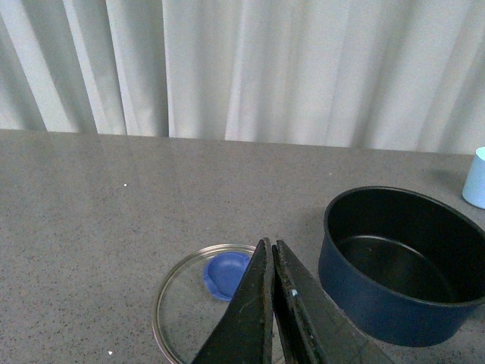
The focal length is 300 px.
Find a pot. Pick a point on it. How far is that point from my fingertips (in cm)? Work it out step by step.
Where the fingertips would meet: pixel (268, 250), depth ≈ 10.2 cm
Pot: pixel (402, 263), depth ≈ 38.6 cm
Forward = object depth - fingertip depth = 38.6 - 10.2 = 28.4 cm
Right of the fingertips ≈ 19.7 cm
Down from the fingertips ≈ 7.7 cm
Distance = sqrt(forward^2 + right^2 + down^2) = sqrt(28.4^2 + 19.7^2 + 7.7^2) = 35.4 cm
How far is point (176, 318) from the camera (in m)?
0.32
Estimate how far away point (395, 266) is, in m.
0.38
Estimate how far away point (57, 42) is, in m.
0.60
